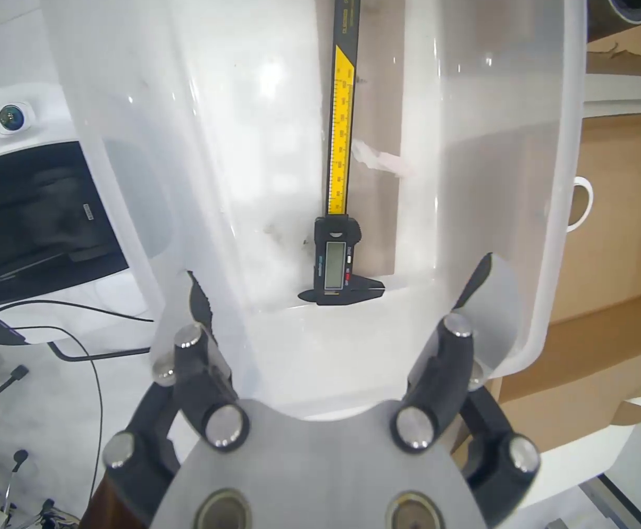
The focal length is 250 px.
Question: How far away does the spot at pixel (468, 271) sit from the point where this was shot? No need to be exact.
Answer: 0.18 metres

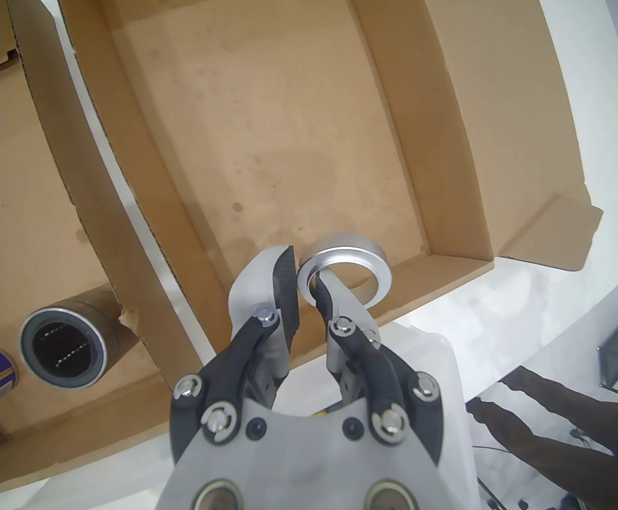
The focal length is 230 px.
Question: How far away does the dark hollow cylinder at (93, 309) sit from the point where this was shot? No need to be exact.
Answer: 0.13 metres

